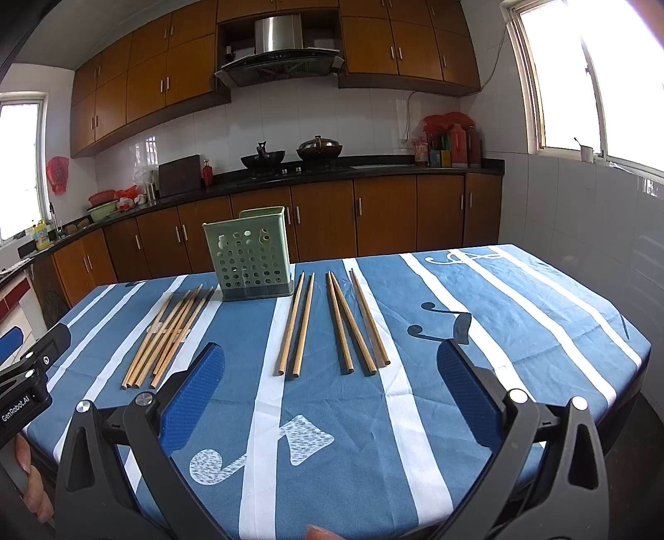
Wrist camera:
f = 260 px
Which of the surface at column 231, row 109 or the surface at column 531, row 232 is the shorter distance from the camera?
I'd say the surface at column 531, row 232.

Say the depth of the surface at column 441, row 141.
About 1.81 m from the camera.

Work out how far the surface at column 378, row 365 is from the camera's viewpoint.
Around 0.27 m.

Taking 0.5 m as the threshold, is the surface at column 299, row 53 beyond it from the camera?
yes

